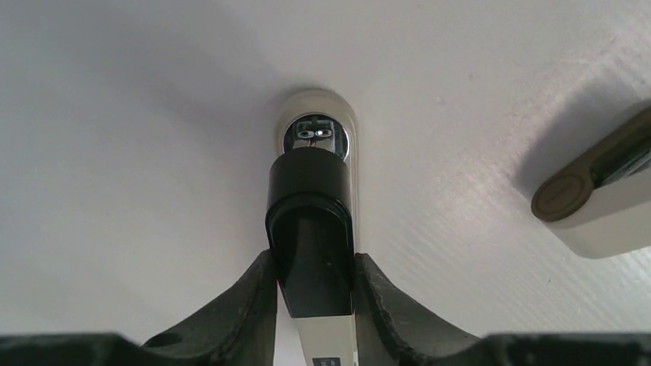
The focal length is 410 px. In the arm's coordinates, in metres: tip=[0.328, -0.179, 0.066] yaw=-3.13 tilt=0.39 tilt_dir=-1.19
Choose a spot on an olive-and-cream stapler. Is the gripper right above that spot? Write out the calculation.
Olive-and-cream stapler: at (623, 176)
Spot straight below the gripper: (316, 260)
Gap right in the picture ≈ 0.112 m
Gap up in the picture ≈ 0.025 m
Picture right, in the arm's axes = (cos(yaw), sin(yaw)) = (cos(-3.13), sin(-3.13)) = (-1.000, -0.012)
Picture up, in the arm's axes = (-sin(yaw), cos(yaw)) = (0.012, -1.000)
Move = gap right × picture right + gap up × picture up = 0.112 × (-1.000, -0.012) + 0.025 × (0.012, -1.000) = (-0.112, -0.026) m
New position = tip + move = (0.328, -0.179) + (-0.112, -0.026) = (0.216, -0.205) m
Distance to move = √((-0.112)² + (-0.026)²) = 0.115 m
Lined up (within 0.02 m)? 0.115 ≥ 0.02, so no
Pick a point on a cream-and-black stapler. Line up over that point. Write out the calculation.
Cream-and-black stapler: at (313, 218)
Spot straight below the gripper: (316, 260)
Gap right in the picture ≈ 0.002 m
Gap up in the picture ≈ 0.027 m
Picture right, in the arm's axes = (cos(yaw), sin(yaw)) = (cos(-3.13), sin(-3.13)) = (-1.000, -0.012)
Picture up, in the arm's axes = (-sin(yaw), cos(yaw)) = (0.012, -1.000)
Move = gap right × picture right + gap up × picture up = 0.002 × (-1.000, -0.012) + 0.027 × (0.012, -1.000) = (-0.002, -0.027) m
New position = tip + move = (0.328, -0.179) + (-0.002, -0.027) = (0.326, -0.206) m
Distance to move = √((-0.002)² + (-0.027)²) = 0.027 m
Lined up already (within 0.02 m)? 0.027 ≥ 0.02, so no
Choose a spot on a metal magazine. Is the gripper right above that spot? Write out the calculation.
Metal magazine: at (319, 133)
Spot straight below the gripper: (316, 260)
Gap right in the picture ≈ -0.005 m
Gap up in the picture ≈ 0.034 m
Picture right, in the arm's axes = (cos(yaw), sin(yaw)) = (cos(-3.13), sin(-3.13)) = (-1.000, -0.012)
Picture up, in the arm's axes = (-sin(yaw), cos(yaw)) = (0.012, -1.000)
Move = gap right × picture right + gap up × picture up = -0.005 × (-1.000, -0.012) + 0.034 × (0.012, -1.000) = (0.005, -0.034) m
New position = tip + move = (0.328, -0.179) + (0.005, -0.034) = (0.333, -0.213) m
Distance to move = √(0.005² + (-0.034)²) = 0.034 m
Lined up (within 0.02 m)? 0.034 ≥ 0.02, so no
